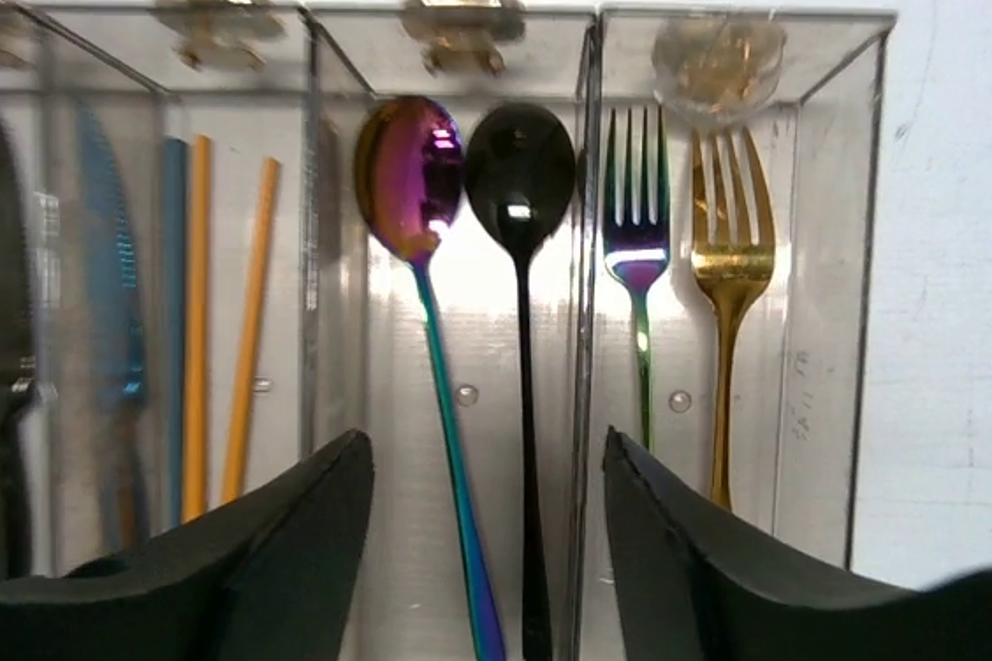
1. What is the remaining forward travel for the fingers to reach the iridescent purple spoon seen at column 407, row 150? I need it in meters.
About 0.125 m along the axis.
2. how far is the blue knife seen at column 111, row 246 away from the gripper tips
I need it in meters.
0.193 m.
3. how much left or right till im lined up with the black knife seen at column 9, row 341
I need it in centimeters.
Something like 18.9 cm left.
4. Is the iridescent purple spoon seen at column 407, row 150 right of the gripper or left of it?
Looks like left.
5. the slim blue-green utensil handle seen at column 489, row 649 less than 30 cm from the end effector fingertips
yes
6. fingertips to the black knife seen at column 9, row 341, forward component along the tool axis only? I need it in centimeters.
9.1 cm ahead.
